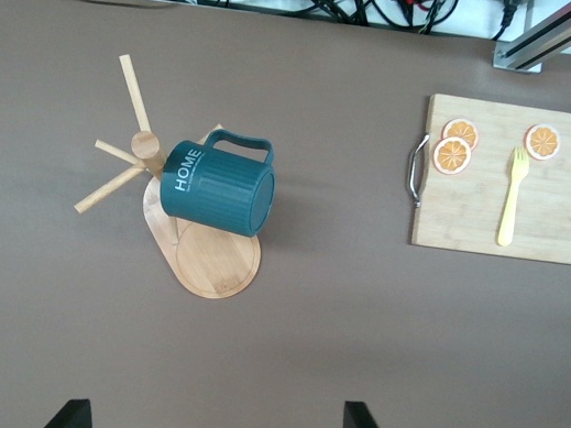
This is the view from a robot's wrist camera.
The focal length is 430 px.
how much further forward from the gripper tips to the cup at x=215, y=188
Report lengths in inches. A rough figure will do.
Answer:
10
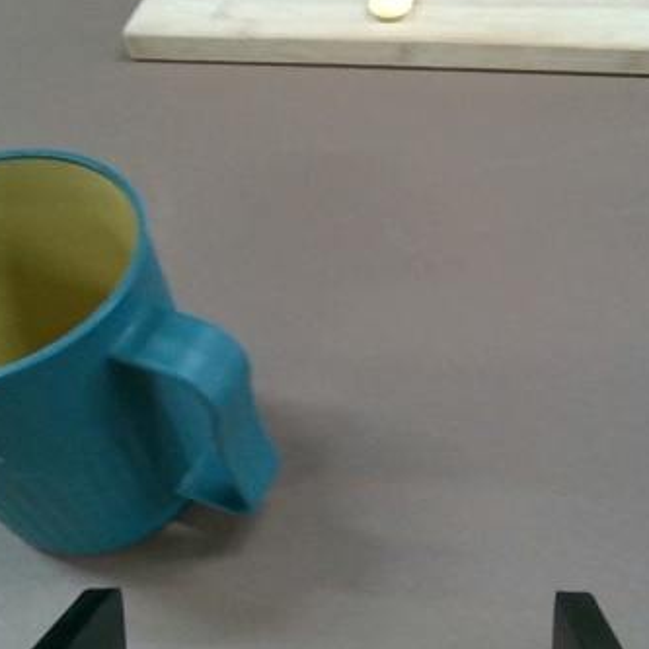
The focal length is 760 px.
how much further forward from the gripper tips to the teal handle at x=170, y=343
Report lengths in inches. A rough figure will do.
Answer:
1
